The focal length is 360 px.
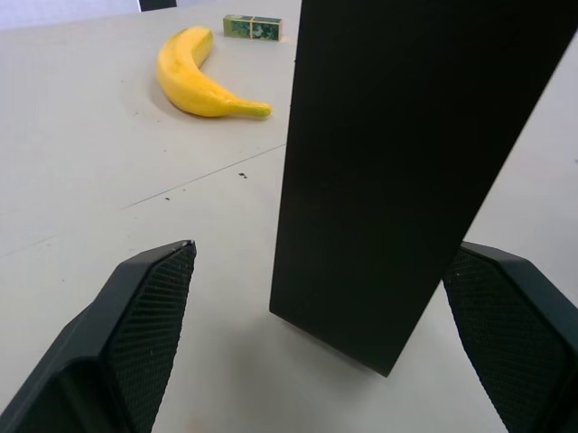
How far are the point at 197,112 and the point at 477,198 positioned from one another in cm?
27.4

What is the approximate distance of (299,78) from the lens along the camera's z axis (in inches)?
3.34

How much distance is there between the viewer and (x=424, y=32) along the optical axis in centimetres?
6.9

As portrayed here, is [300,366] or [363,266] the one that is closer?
[363,266]

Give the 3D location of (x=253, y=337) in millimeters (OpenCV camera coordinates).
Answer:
(-16, 53, 156)

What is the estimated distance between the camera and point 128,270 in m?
0.075

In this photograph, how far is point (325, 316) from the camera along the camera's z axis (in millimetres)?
128

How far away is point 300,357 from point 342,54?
0.402ft

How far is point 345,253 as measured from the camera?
104 millimetres

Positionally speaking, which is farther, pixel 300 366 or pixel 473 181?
pixel 300 366

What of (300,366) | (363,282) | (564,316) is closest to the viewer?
(564,316)

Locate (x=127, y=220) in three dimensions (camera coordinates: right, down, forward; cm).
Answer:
(-10.0, 0.3, 22.1)

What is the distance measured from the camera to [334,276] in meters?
0.113

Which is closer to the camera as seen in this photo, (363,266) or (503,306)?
(503,306)

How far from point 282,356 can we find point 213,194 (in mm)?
126

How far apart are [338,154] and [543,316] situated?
2.12 inches

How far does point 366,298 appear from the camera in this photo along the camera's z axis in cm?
11.1

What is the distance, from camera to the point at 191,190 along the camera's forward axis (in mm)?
244

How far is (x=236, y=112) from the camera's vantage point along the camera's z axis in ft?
1.000

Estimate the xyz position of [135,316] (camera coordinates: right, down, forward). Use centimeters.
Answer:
(-2.8, 1.8, 6.5)

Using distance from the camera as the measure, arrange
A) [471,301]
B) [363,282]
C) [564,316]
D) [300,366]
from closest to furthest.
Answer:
[564,316] < [471,301] < [363,282] < [300,366]

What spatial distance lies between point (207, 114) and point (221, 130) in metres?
0.022
